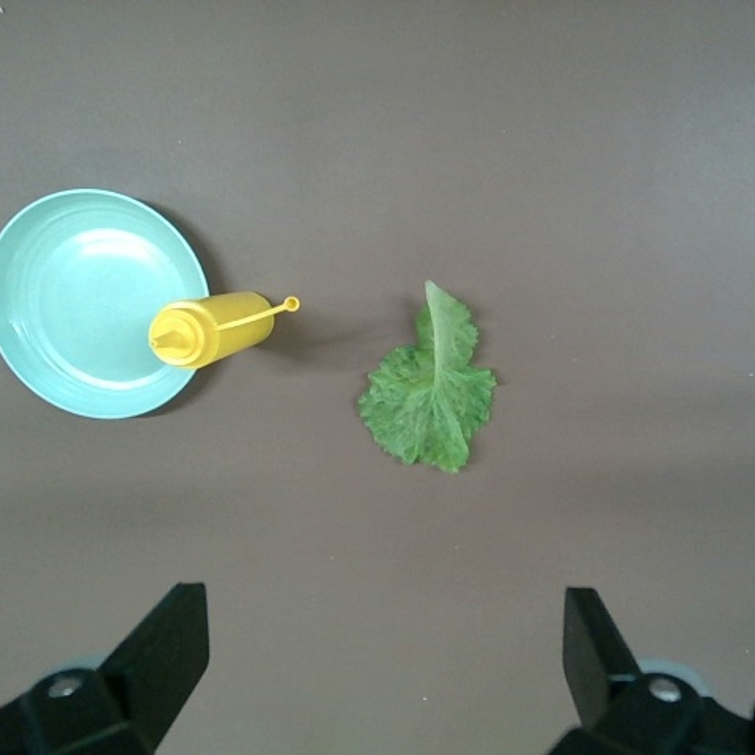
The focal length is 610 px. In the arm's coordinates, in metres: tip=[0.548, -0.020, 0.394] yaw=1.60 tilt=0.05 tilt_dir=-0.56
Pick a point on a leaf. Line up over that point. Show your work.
Leaf: pixel (425, 401)
Going straight down, the gripper lands at: (428, 377)
Error right in the image ~ -0.003 m
Error up in the image ~ -0.021 m
Image right, in the arm's axes = (cos(yaw), sin(yaw)) = (cos(1.60), sin(1.60)) = (-0.029, 1.000)
Image up, in the arm's axes = (-sin(yaw), cos(yaw)) = (-1.000, -0.029)
Move = error right * image right + error up * image up = -0.003 * (-0.029, 1.000) + (-0.021) * (-1.000, -0.029) = (0.021, -0.002) m
Goal = tip + move = (0.548, -0.020) + (0.021, -0.002) = (0.569, -0.022) m
Length of the move = sqrt(0.021**2 + (-0.002)**2) = 0.021 m
Lined up before moving (within 0.02 m)? 0.021 >= 0.02, so no
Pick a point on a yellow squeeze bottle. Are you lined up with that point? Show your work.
Yellow squeeze bottle: pixel (195, 331)
Going straight down, the gripper lands at: (428, 377)
Error right in the image ~ -0.148 m
Error up in the image ~ 0.055 m
Image right, in the arm's axes = (cos(yaw), sin(yaw)) = (cos(1.60), sin(1.60)) = (-0.029, 1.000)
Image up, in the arm's axes = (-sin(yaw), cos(yaw)) = (-1.000, -0.029)
Move = error right * image right + error up * image up = -0.148 * (-0.029, 1.000) + 0.055 * (-1.000, -0.029) = (-0.051, -0.150) m
Goal = tip + move = (0.548, -0.020) + (-0.051, -0.150) = (0.497, -0.170) m
Length of the move = sqrt((-0.051)**2 + (-0.150)**2) = 0.158 m
Lined up (within 0.02 m)? 0.158 >= 0.02, so no
